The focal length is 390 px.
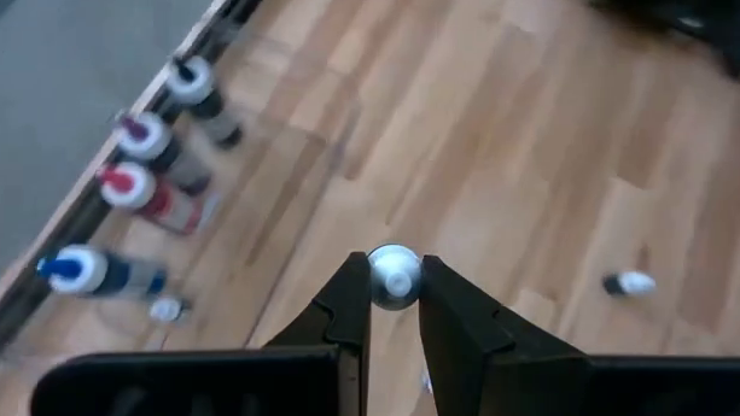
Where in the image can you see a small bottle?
(396, 277)

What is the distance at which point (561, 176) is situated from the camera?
0.386 m

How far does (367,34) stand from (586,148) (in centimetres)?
25.6

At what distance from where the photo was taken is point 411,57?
0.413 meters

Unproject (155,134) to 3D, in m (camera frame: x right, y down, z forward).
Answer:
(-0.151, -0.052, 0.273)

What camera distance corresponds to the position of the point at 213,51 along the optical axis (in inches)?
15.80

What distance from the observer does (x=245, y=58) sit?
0.403 meters

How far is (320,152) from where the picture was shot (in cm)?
38.0

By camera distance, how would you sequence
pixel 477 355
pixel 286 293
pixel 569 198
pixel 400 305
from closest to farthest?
pixel 477 355, pixel 400 305, pixel 286 293, pixel 569 198

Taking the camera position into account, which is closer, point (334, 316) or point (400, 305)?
point (334, 316)

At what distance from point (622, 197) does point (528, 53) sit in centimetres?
17.9

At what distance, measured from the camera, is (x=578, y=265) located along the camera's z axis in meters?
0.363

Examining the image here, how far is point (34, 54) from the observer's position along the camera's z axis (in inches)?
15.03

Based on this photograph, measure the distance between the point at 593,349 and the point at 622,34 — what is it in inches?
13.42

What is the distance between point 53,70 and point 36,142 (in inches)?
3.00

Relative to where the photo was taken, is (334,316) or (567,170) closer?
(334,316)

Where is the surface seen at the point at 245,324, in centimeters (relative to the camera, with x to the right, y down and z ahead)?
(-10.7, 10.1, 33.6)

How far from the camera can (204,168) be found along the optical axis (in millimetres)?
353
